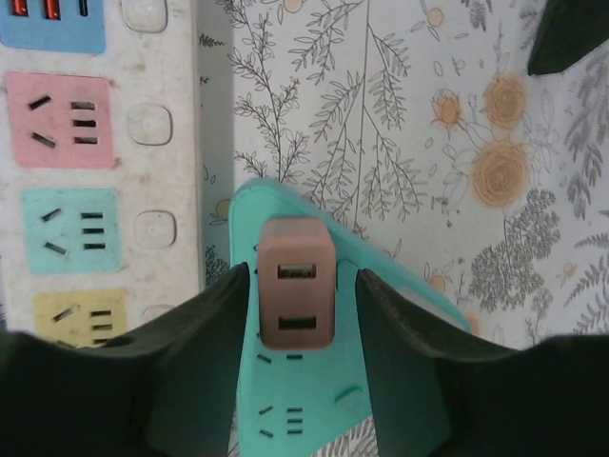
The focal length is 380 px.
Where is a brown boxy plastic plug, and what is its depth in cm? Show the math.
Pixel: (297, 252)
Endpoints: (259, 283), (335, 283)
Apparent size = 335 - 259 = 76 px
Actual size ≈ 2.5 cm
Depth = focal length * actual size / apparent size = 380 * 2.5 / 76 = 12.5 cm
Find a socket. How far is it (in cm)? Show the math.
Pixel: (72, 230)
Endpoints: (70, 189), (74, 272)
Apparent size = sqrt((74 - 70)^2 + (272 - 189)^2) = 83 px
Actual size ≈ 3.4 cm
Depth = focal length * actual size / apparent size = 380 * 3.4 / 83 = 15.6 cm
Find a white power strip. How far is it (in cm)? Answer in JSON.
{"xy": [102, 238], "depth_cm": 15.0}
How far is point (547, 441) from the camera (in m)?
0.036
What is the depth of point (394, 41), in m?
0.195
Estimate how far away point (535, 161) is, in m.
0.231
